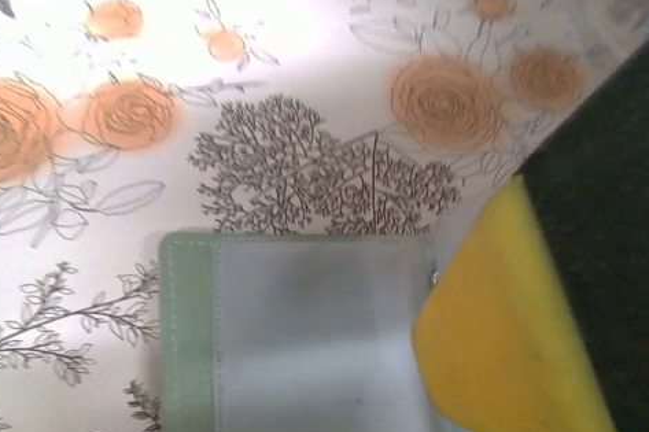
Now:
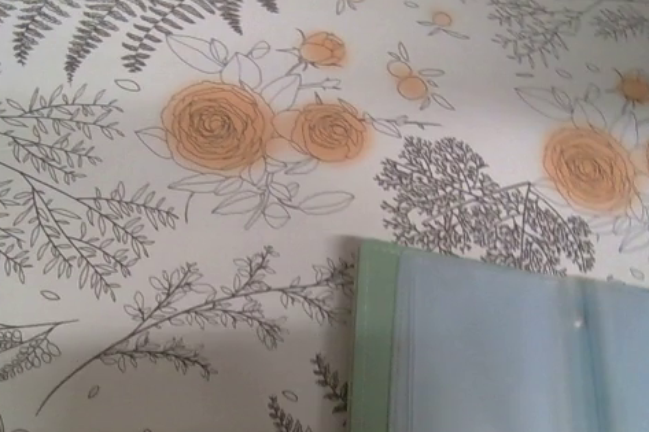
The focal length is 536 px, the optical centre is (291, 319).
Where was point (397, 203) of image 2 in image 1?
[217, 183]
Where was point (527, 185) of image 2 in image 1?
[374, 135]
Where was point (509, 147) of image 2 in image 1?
[348, 95]
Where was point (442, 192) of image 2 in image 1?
[272, 161]
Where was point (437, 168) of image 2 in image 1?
[263, 133]
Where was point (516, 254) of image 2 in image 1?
[368, 217]
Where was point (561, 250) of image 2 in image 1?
[422, 203]
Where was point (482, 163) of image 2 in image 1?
[317, 119]
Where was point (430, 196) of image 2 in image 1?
[257, 168]
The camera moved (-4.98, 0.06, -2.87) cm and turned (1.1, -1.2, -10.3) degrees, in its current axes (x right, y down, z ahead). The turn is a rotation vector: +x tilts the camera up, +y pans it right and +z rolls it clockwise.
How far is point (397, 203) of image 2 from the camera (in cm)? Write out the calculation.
Same point in image 1: (217, 183)
Lens distortion: small
Without the rotation = (217, 183) rotated by (-1.1, 1.2, 10.3) degrees = (253, 184)
Shift in x = 253 - 397 = -144 px
Pixels from centre = 253 - 291 = -38 px
Depth = (focal length × move right - pixels from centre × move ahead) / shift = (536 × (-4.98) - (-38) × (-2.87)) / (-144) = (-2669.28 - 109.06) / (-144) = -2778.34 / (-144) = 19.3 cm
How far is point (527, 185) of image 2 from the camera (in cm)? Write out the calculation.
Same point in image 1: (374, 135)
Lens distortion: small
Without the rotation = (374, 135) rotated by (-1.1, 1.2, 10.3) degrees = (416, 164)
Shift in x = 416 - 527 = -111 px
Pixels from centre = 416 - 291 = 125 px
Depth = (focal length × move right - pixels from centre × move ahead) / shift = (536 × (-4.98) - 125 × (-2.87)) / (-111) = (-2669.28 - (-358.75)) / (-111) = -2310.53 / (-111) = 20.8 cm
